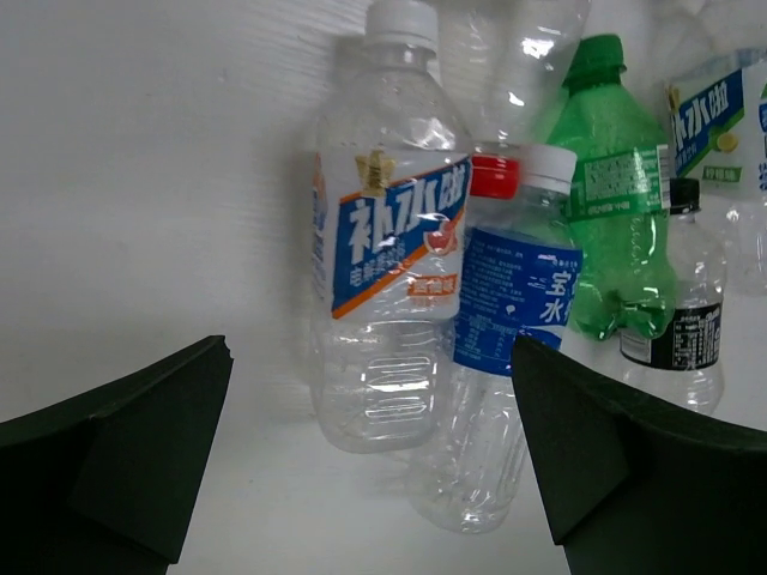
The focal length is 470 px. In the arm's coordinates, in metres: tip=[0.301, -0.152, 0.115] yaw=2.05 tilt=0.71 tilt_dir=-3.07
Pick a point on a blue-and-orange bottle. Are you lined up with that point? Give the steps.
Blue-and-orange bottle: pixel (390, 240)
Where the gripper would land if lowered vertically: (332, 303)
Error right in the picture ≈ 0.023 m
Error up in the picture ≈ 0.026 m
Picture right, in the arm's axes = (cos(yaw), sin(yaw)) = (cos(2.05), sin(2.05)) = (-0.461, 0.887)
Picture up, in the arm's axes = (-sin(yaw), cos(yaw)) = (-0.887, -0.461)
Move = error right · picture right + error up · picture up = 0.023 · (-0.461, 0.887) + 0.026 · (-0.887, -0.461) = (-0.034, 0.008) m
Goal = tip + move = (0.301, -0.152) + (-0.034, 0.008) = (0.267, -0.144) m
Distance to move = √((-0.034)² + 0.008²) = 0.035 m
Lined up (within 0.02 m)? 0.035 ≥ 0.02, so no
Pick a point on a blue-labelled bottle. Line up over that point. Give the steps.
Blue-labelled bottle: pixel (515, 312)
Where the gripper would land if lowered vertically: (332, 303)
Error right in the picture ≈ 0.087 m
Error up in the picture ≈ -0.012 m
Picture right, in the arm's axes = (cos(yaw), sin(yaw)) = (cos(2.05), sin(2.05)) = (-0.461, 0.887)
Picture up, in the arm's axes = (-sin(yaw), cos(yaw)) = (-0.887, -0.461)
Move = error right · picture right + error up · picture up = 0.087 · (-0.461, 0.887) + (-0.012) · (-0.887, -0.461) = (-0.029, 0.083) m
Goal = tip + move = (0.301, -0.152) + (-0.029, 0.083) = (0.272, -0.069) m
Distance to move = √((-0.029)² + 0.083²) = 0.088 m
Lined up already (within 0.02 m)? 0.088 ≥ 0.02, so no
